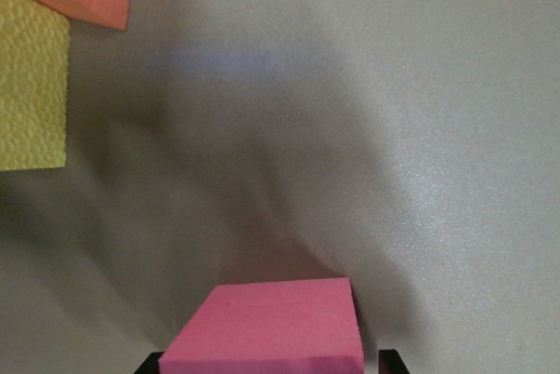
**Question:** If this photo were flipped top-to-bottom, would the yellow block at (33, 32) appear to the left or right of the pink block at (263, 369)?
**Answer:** left

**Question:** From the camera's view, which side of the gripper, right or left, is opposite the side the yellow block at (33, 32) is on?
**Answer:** right

